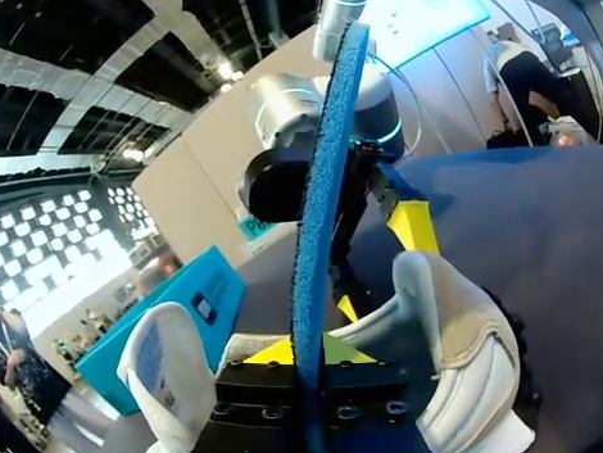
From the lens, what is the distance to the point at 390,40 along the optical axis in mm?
1447

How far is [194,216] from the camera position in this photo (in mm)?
2517

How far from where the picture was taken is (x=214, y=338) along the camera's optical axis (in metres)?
0.409

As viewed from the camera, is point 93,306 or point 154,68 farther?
point 93,306

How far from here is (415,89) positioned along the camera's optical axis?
76.45 inches

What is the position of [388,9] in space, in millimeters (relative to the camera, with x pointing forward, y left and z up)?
(1333, -568, 1476)

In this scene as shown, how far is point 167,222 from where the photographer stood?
2.552 meters

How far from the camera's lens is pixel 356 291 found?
0.851 ft

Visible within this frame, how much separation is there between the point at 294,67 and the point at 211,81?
18.256ft

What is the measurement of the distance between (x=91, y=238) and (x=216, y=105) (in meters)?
6.720

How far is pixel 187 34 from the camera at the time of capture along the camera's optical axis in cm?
402.6

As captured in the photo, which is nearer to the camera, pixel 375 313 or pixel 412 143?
pixel 375 313

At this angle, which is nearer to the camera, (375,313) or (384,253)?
(375,313)

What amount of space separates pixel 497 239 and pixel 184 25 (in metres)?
5.755

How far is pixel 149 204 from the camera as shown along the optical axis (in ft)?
8.217

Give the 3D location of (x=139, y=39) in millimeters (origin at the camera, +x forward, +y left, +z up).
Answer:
(3400, 2996, 3419)

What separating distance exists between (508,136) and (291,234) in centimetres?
224.9

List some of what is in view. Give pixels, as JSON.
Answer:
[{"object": "blue insole", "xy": [320, 173]}]
